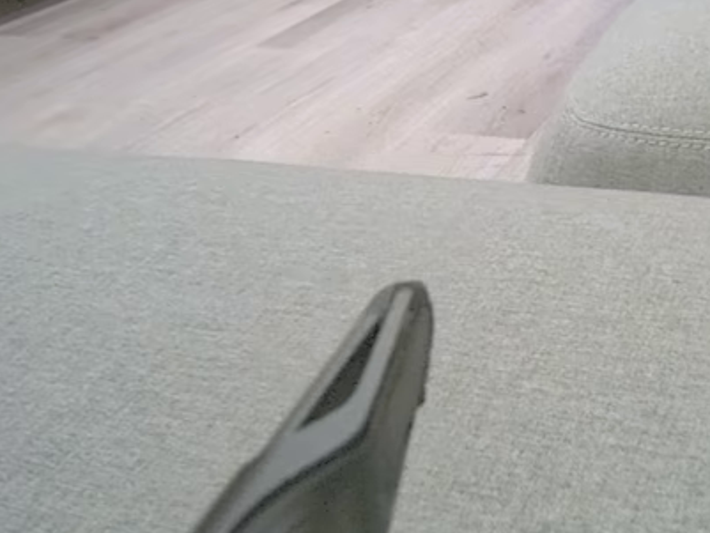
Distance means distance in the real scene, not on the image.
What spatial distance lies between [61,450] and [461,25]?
5.279ft

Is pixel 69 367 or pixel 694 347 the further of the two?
pixel 69 367

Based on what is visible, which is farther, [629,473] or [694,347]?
[694,347]

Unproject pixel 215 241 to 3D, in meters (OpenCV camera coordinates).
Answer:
(-0.050, -0.009, 0.354)

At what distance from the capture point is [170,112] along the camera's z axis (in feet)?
5.24

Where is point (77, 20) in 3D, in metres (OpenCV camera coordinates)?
(-0.618, -0.569, 2.219)

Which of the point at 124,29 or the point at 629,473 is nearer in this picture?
the point at 629,473

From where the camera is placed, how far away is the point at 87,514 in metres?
0.23

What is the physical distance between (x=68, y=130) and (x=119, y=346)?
4.572 feet

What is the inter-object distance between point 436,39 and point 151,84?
0.53 meters

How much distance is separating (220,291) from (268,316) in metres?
0.03

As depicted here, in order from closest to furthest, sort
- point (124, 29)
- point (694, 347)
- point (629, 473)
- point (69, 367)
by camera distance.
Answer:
point (629, 473)
point (694, 347)
point (69, 367)
point (124, 29)

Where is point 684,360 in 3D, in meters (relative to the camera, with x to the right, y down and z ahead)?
(0.088, 0.026, 0.226)

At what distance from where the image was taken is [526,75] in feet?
4.81

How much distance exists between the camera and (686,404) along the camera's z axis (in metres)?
0.21

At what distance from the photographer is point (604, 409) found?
0.21 m

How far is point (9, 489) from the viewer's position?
9.70 inches

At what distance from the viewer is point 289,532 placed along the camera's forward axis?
0.08 m

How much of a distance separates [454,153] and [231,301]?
97.5 centimetres

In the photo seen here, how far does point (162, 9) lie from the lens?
2.20 m

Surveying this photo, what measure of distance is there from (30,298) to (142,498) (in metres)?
0.13

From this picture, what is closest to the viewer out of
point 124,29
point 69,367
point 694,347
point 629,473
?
point 629,473

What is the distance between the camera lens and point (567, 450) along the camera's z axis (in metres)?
0.21
